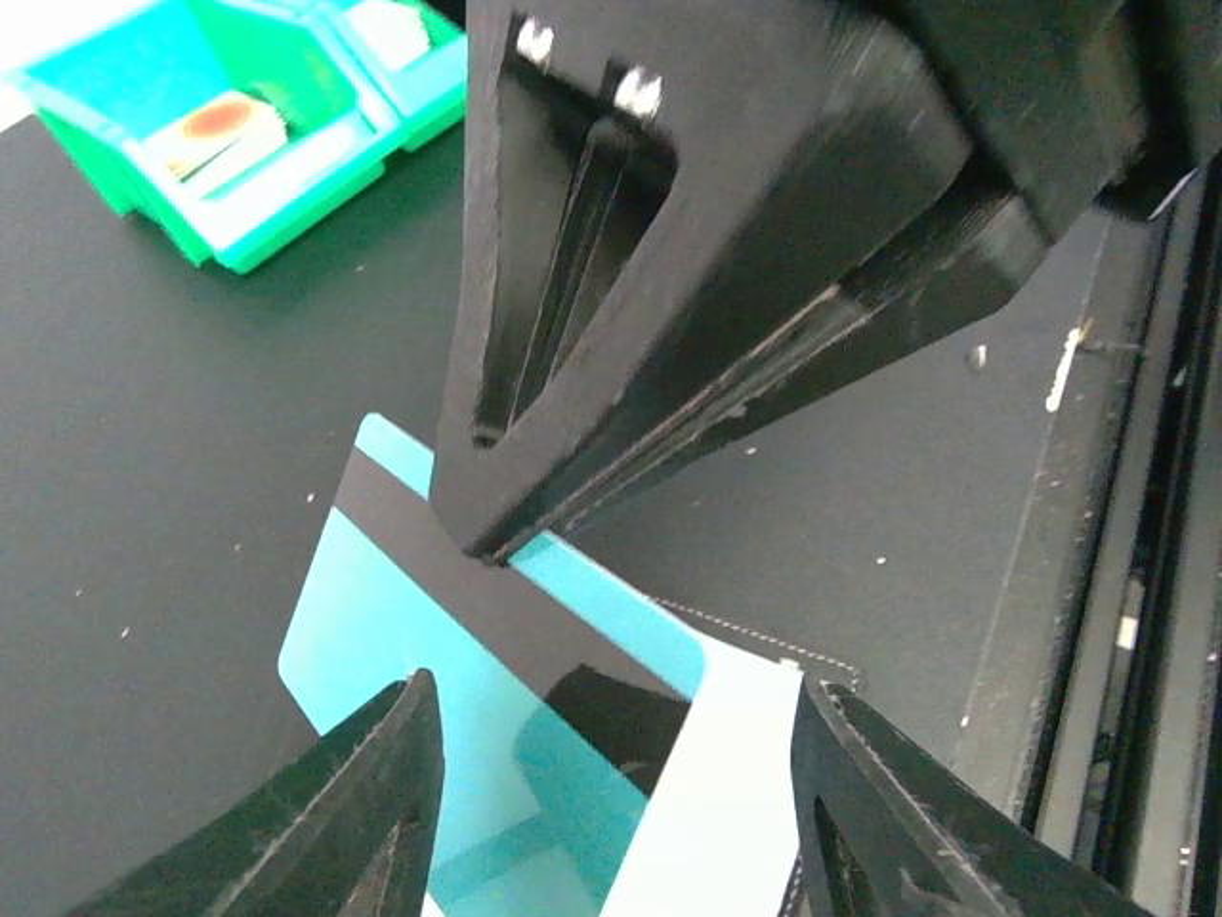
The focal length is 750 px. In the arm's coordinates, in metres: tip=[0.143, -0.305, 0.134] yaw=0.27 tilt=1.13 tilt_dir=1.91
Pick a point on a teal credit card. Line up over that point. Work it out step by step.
Teal credit card: pixel (566, 673)
Going straight down, the gripper lands at: (617, 723)
Error right in the picture ≈ -0.006 m
Error up in the picture ≈ 0.005 m
Picture right, in the arm's axes = (cos(yaw), sin(yaw)) = (cos(0.27), sin(0.27)) = (0.964, 0.267)
Picture up, in the arm's axes = (-sin(yaw), cos(yaw)) = (-0.267, 0.964)
Move = error right · picture right + error up · picture up = -0.006 · (0.964, 0.267) + 0.005 · (-0.267, 0.964) = (-0.007, 0.003) m
Goal = tip + move = (0.143, -0.305) + (-0.007, 0.003) = (0.136, -0.302) m
Length of the move = √((-0.007)² + 0.003²) = 0.008 m
Lined up already (within 0.02 m)? 0.008 < 0.02, so yes
